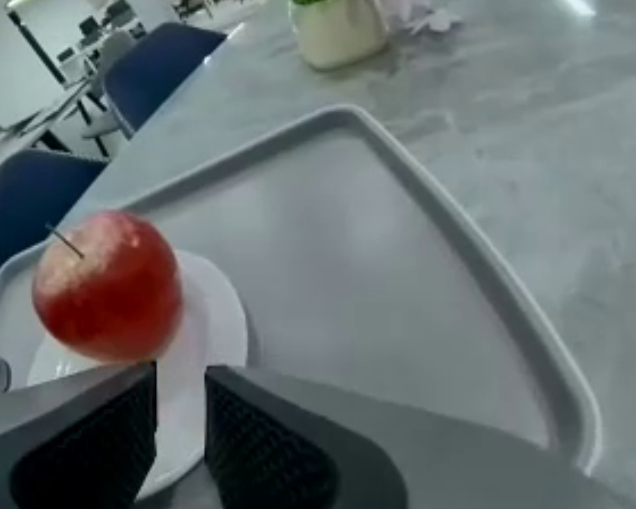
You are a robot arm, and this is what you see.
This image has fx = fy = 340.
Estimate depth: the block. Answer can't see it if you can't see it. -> can't see it
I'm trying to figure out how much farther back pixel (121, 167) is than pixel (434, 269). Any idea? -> 0.192m
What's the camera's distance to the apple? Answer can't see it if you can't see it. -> 0.129m
